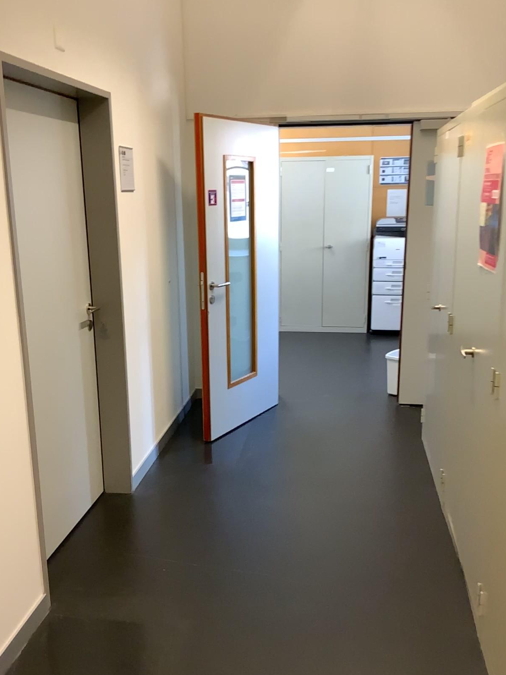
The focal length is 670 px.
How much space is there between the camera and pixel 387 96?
459cm

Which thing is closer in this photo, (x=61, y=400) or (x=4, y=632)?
(x=4, y=632)

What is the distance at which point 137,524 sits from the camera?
3260 mm

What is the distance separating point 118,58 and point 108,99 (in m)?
0.29

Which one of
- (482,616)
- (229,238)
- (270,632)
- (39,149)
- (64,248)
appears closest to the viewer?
(482,616)

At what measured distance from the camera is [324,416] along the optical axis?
477cm

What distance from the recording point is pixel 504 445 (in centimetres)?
200

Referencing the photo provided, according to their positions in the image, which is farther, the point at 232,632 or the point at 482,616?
the point at 232,632

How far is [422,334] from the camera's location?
468cm

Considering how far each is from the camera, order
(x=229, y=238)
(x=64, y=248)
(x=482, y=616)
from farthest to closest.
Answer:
(x=229, y=238), (x=64, y=248), (x=482, y=616)

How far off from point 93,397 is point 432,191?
2.64m

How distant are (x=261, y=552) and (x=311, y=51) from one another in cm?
332

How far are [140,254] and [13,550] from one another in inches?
73.5

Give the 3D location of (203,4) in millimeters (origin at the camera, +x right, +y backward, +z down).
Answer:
(-332, -4600, -2256)

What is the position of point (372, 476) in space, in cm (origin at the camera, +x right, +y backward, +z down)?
(67, -377, 78)

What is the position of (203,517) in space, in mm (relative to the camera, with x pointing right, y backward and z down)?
(-243, -3323, 894)

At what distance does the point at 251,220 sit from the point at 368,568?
8.35 feet

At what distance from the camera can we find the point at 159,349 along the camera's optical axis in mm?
4602

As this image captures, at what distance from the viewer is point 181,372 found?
4.86 metres

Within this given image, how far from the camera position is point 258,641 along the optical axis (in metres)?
2.41

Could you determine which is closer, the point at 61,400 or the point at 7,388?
the point at 7,388

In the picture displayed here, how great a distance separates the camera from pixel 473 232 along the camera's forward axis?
2565 millimetres

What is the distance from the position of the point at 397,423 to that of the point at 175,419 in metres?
1.55
